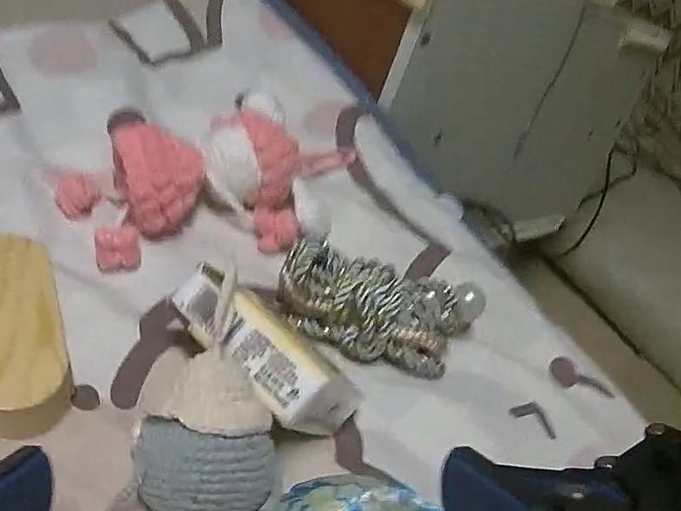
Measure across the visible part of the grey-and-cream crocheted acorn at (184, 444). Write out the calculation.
Real span ~ 5.1 cm
Endpoints: (135, 427), (276, 478)
Span in the image = sqrt((276 - 135)**2 + (478 - 427)**2) = 150 px
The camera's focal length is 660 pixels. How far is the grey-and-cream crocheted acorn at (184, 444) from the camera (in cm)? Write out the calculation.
Depth = focal length * real span / span in the image = 660 * 5.1 / 150 = 22.4 cm
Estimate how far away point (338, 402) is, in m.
0.250
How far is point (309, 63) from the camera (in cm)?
42.1
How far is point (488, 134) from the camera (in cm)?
49.3
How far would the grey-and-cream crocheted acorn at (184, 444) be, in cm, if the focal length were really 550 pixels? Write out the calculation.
Depth = focal length * real span / span in the image = 550 * 5.1 / 150 = 18.7 cm
